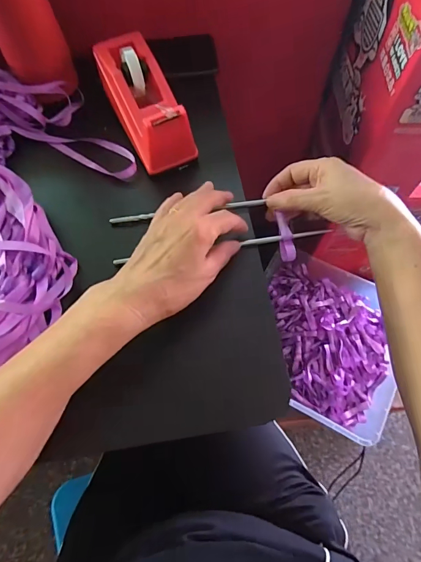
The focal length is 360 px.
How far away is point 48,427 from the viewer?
279mm

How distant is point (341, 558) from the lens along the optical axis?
1.394 ft

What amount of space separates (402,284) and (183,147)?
263 millimetres

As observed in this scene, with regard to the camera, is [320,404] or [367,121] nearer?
[367,121]

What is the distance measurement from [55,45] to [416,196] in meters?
0.604

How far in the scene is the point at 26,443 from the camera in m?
0.256

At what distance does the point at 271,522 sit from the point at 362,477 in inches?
27.82

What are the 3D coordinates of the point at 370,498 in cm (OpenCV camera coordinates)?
(42.0, 57.1, 95.7)

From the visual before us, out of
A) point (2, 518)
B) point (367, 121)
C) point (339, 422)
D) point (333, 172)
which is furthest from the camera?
point (2, 518)

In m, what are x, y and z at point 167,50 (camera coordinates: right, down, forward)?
(-0.058, -0.312, 0.494)

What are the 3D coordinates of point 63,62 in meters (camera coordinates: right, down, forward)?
(-0.180, -0.269, 0.449)

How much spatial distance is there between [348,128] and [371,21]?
0.134m

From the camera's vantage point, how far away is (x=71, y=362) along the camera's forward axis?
0.857 ft

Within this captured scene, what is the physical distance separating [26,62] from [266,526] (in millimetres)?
600

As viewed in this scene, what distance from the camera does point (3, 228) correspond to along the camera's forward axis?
1.176ft

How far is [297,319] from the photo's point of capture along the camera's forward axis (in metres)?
0.736

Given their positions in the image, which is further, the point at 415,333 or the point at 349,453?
the point at 349,453

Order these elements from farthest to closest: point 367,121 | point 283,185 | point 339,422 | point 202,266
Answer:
point 339,422 → point 367,121 → point 283,185 → point 202,266

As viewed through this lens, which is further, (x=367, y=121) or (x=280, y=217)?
(x=367, y=121)

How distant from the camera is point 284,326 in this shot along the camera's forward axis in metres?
0.740

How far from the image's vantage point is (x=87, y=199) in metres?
0.502

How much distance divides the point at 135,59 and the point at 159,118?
0.076 m

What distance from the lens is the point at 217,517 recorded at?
1.388ft
